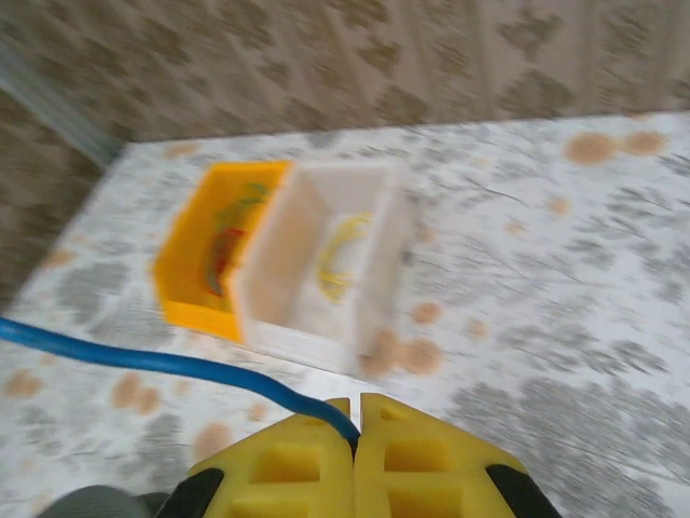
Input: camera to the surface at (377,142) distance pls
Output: Around 50.3 cm.
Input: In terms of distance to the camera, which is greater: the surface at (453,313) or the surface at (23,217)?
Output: The surface at (23,217).
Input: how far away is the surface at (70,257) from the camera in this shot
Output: Around 66.7 cm.
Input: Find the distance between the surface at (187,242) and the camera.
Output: Around 45.4 cm.
